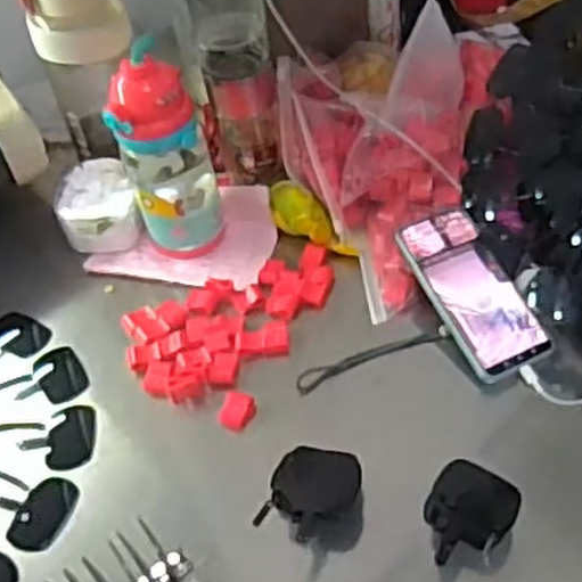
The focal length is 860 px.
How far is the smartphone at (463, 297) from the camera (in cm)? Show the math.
Edges: (422, 219), (519, 368)
Physical span across the line of sight ≈ 15.5 cm
Apparent span = √((519 − 422)² + (368 − 219)²) = 178 px
Depth = focal length × physical span / apparent span = 860 × 15.5 / 178 = 74.9 cm
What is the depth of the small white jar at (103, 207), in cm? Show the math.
Edges: (98, 158), (98, 255)
Physical span across the line of sight ≈ 9.6 cm
Apparent span = 255 − 158 = 97 px
Depth = focal length × physical span / apparent span = 860 × 9.6 / 97 = 85.1 cm
